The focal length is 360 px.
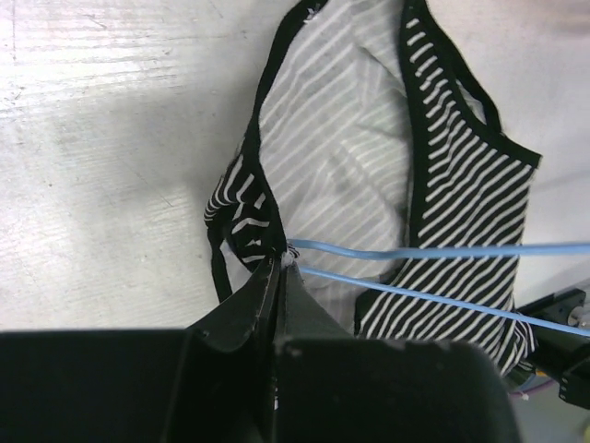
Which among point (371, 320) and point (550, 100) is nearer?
point (371, 320)

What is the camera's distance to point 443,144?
271mm

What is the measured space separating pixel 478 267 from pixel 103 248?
0.949ft

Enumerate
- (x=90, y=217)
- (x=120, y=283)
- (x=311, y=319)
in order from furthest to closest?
(x=120, y=283), (x=90, y=217), (x=311, y=319)

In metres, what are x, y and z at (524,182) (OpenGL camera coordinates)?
(0.189, 0.035, -0.294)

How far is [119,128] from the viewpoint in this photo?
8.57 inches

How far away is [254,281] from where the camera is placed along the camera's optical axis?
11.3 centimetres

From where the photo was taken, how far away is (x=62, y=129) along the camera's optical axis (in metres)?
0.207

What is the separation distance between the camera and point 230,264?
0.255 m

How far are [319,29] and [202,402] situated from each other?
232 mm

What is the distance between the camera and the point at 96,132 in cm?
21.4

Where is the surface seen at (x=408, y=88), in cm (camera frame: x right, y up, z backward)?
(8.0, 9.4, -24.8)

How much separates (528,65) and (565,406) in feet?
1.835

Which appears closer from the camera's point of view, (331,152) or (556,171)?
(331,152)

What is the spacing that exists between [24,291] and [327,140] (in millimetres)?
222

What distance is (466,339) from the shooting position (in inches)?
12.32

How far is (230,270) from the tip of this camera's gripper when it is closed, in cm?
11.5

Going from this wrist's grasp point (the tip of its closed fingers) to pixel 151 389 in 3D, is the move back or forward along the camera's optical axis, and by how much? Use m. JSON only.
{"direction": "back", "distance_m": 0.119}

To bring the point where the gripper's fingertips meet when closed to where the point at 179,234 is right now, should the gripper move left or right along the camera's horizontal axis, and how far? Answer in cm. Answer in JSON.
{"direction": "left", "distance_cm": 7.4}

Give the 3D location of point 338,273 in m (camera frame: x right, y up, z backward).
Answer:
(0.035, -0.037, -0.280)

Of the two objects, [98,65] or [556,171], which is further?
[556,171]

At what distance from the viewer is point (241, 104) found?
0.241 metres

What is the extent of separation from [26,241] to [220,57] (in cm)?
16.4

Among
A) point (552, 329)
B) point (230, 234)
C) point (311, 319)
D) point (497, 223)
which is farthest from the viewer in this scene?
point (552, 329)

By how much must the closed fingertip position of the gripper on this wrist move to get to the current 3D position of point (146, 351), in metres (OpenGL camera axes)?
(-0.008, 0.006, 0.117)

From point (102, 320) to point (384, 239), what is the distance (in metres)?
0.215

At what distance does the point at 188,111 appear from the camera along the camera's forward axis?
0.230 m
